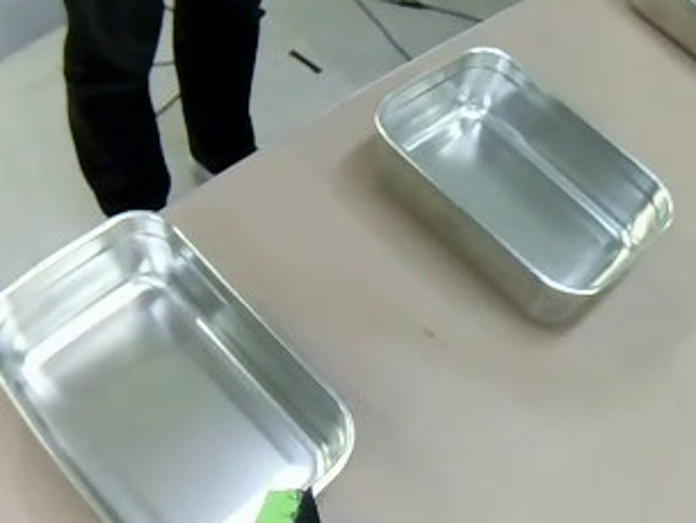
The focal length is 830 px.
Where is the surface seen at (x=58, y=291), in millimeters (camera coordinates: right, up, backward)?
(-162, -16, -442)

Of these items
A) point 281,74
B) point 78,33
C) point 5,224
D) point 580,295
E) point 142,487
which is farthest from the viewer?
point 281,74

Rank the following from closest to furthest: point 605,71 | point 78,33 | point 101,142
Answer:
point 605,71 → point 78,33 → point 101,142

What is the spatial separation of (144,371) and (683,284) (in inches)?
14.16

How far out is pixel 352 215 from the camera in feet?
1.76

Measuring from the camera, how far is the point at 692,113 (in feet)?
2.10

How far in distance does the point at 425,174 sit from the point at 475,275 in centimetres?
7.5

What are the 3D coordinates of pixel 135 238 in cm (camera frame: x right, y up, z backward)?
(-12.0, 1.3, -45.6)

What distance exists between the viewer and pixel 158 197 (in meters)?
1.48

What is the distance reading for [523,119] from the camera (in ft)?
1.89

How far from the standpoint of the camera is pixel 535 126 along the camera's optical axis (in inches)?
22.39

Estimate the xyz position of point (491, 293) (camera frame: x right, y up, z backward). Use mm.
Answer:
(90, -20, -517)

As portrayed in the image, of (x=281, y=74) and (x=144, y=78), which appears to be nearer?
(x=144, y=78)

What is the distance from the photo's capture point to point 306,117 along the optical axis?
178.0cm

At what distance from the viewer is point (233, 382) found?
18.14 inches

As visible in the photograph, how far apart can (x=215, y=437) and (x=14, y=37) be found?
1.69m

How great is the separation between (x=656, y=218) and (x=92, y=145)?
102.7 centimetres

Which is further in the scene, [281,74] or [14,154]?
[281,74]

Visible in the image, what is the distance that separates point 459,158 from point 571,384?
180 mm

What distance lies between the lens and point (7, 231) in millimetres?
1556

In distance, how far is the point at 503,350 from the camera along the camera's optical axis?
1.625 ft

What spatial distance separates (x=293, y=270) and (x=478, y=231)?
11.5 centimetres

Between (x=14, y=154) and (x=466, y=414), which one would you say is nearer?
(x=466, y=414)
